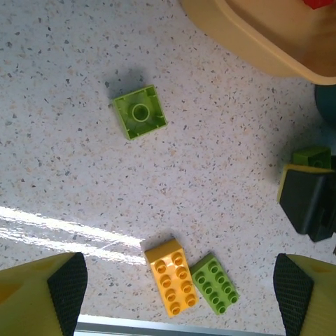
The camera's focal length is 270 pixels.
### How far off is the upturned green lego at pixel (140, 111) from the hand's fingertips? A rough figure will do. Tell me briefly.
About 134mm from the upturned green lego at pixel (140, 111).

